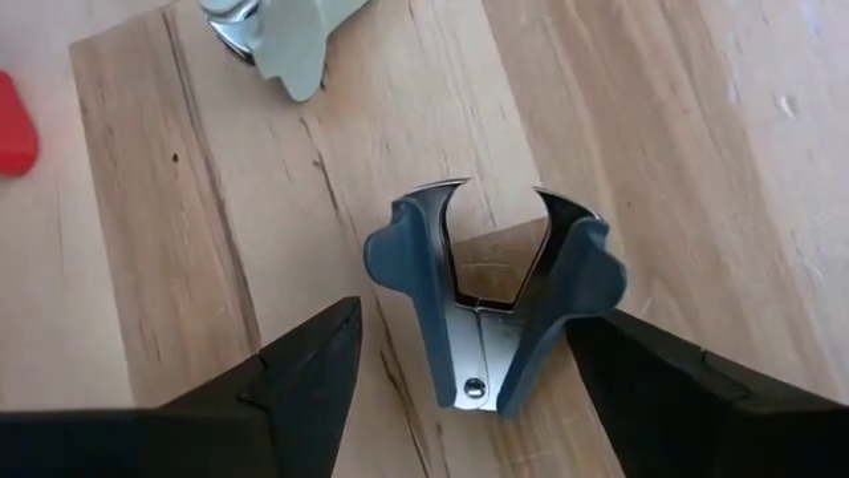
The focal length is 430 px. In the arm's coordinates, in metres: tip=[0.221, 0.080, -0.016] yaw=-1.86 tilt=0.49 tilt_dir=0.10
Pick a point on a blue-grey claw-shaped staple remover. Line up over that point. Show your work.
Blue-grey claw-shaped staple remover: at (491, 337)
Spot straight below the gripper: (474, 312)
Offset right in the image ≈ 0.005 m
Offset up in the image ≈ -0.005 m
Image right, in the arm's axes = (cos(yaw), sin(yaw)) = (cos(-1.86), sin(-1.86)) = (-0.285, -0.958)
Image up, in the arm's axes = (-sin(yaw), cos(yaw)) = (0.958, -0.285)
Move = offset right · image right + offset up · image up = 0.005 · (-0.285, -0.958) + (-0.005) · (0.958, -0.285) = (-0.006, -0.003) m
Goal = tip + move = (0.221, 0.080) + (-0.006, -0.003) = (0.215, 0.077) m
Length of the move = √((-0.006)² + (-0.003)²) = 0.007 m
Lined up to begin with (within 0.02 m)? 0.007 < 0.02, so yes
